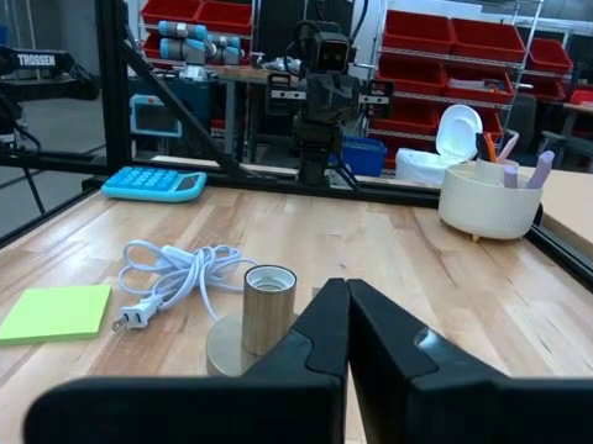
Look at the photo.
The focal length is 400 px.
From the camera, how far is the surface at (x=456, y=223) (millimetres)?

Depth: 581 millimetres.

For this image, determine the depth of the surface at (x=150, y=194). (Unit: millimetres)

About 598 millimetres.

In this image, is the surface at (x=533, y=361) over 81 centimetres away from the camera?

no

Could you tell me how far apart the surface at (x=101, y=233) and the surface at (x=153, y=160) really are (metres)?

It's about 0.276 metres.

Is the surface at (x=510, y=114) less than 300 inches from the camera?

yes

